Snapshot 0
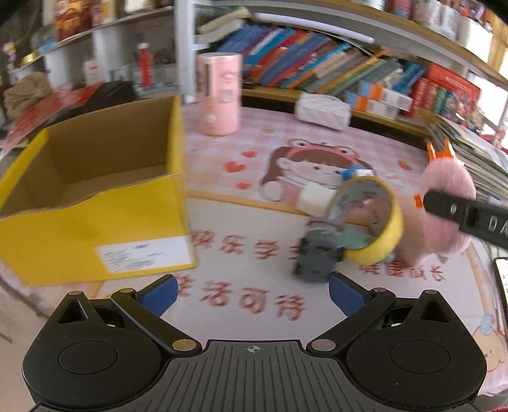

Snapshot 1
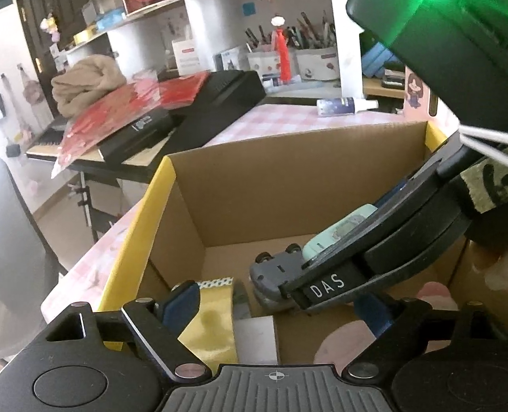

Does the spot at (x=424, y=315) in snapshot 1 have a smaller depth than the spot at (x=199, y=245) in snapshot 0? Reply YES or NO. YES
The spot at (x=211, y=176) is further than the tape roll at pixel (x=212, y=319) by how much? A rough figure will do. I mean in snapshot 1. approximately 101 mm
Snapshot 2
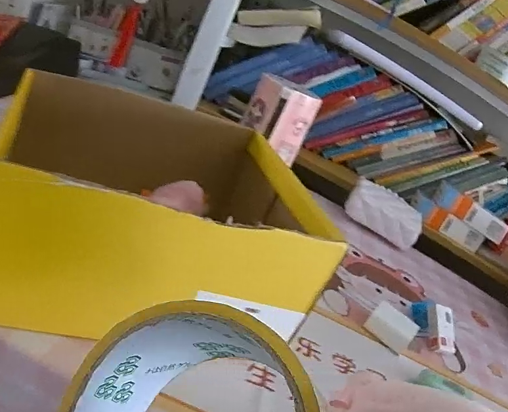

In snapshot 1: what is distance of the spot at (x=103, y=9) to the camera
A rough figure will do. approximately 762 mm
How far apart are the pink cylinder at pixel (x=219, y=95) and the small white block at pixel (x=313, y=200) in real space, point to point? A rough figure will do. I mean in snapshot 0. approximately 260 mm
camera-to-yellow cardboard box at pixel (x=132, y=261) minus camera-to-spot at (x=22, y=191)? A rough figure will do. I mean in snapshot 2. approximately 44 mm
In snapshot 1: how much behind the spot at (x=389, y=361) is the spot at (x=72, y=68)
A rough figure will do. approximately 802 mm
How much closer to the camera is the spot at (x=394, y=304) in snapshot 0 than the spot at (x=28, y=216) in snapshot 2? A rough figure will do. 170 mm
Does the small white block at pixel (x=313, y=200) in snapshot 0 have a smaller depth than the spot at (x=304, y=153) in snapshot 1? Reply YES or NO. NO
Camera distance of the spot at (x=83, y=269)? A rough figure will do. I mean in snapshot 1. approximately 333 mm
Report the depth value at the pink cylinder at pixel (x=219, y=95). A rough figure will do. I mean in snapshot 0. approximately 384 mm
